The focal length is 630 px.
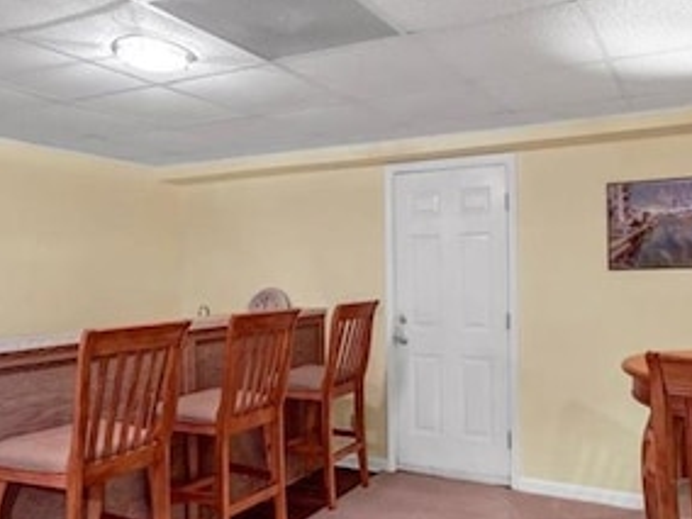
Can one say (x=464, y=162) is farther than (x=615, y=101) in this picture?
Yes

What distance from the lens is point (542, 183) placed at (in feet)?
11.9

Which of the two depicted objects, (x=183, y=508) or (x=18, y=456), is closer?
(x=18, y=456)

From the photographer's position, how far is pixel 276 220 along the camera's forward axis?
4.69m

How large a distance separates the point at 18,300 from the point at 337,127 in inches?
87.1

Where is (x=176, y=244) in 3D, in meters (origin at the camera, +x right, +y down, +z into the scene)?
(-1.29, -0.11, 5.19)

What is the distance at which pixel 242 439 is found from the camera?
11.6ft

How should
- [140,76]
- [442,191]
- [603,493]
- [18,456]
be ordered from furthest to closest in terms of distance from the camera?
[442,191] → [603,493] → [140,76] → [18,456]

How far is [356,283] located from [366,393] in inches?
29.6

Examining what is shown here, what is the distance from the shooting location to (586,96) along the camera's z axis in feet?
9.47

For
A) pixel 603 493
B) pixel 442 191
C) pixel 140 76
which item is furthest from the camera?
pixel 442 191

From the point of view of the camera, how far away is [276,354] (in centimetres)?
301

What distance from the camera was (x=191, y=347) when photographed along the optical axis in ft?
10.3

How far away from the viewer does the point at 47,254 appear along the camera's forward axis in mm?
4280

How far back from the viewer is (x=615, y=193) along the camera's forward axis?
338 cm

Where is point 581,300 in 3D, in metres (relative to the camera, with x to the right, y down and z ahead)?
(1.38, 0.24, 3.49)

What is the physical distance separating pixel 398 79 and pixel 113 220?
277cm

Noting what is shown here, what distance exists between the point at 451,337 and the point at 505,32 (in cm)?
223

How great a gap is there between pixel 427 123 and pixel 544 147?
71 centimetres

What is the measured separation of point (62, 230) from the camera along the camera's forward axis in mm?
4373

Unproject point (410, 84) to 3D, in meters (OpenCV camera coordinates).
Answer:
(0.31, -0.78, 2.79)

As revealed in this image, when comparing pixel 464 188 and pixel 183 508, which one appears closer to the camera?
pixel 183 508

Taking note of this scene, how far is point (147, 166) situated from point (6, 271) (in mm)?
1283
